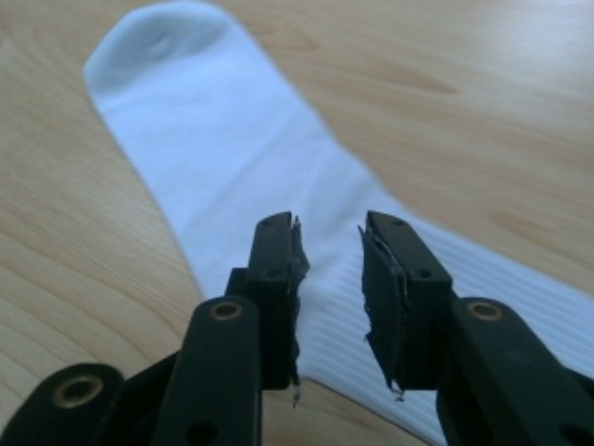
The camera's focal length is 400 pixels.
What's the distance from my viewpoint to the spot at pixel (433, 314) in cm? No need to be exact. About 8 centimeters
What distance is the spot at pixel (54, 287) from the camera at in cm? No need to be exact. About 17 centimeters
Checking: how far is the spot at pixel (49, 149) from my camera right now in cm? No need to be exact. About 19 centimeters
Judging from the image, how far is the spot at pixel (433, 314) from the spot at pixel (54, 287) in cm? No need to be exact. About 16 centimeters
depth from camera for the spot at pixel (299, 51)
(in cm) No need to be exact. About 20 centimeters
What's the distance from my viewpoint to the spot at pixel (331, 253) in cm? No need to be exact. About 16 centimeters
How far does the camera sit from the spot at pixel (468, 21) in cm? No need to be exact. About 20 centimeters
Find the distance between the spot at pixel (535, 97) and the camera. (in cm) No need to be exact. About 18 centimeters
